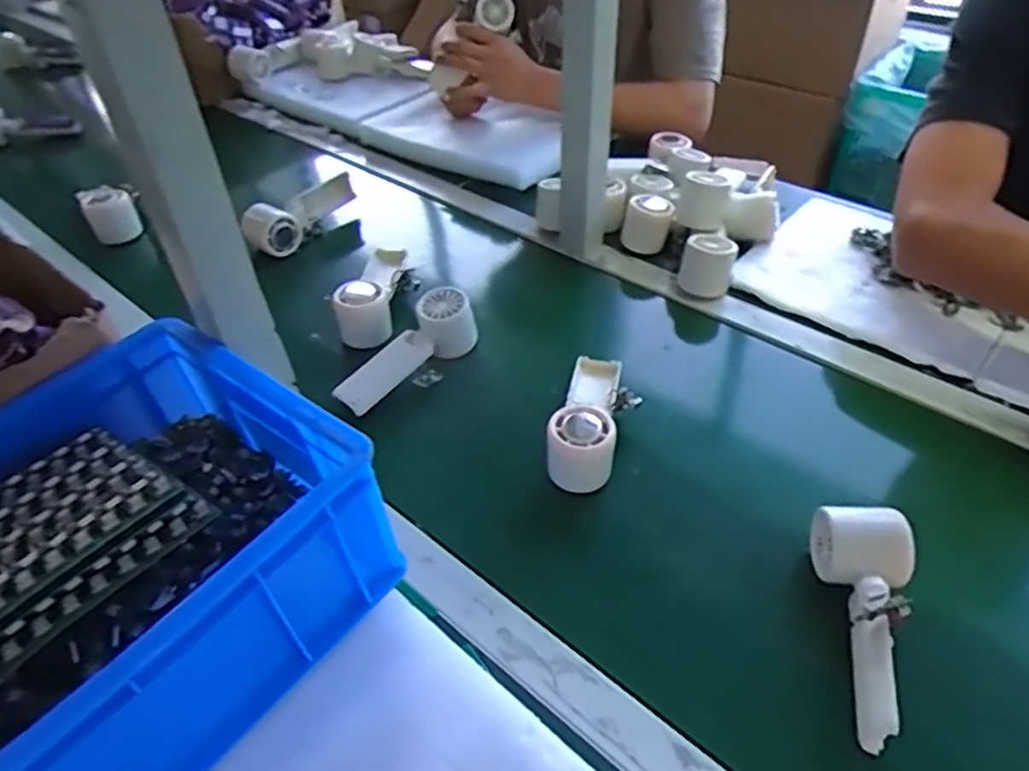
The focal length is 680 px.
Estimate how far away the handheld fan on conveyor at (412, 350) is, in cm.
69.3
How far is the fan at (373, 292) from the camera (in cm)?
77.1
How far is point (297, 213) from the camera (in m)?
0.876
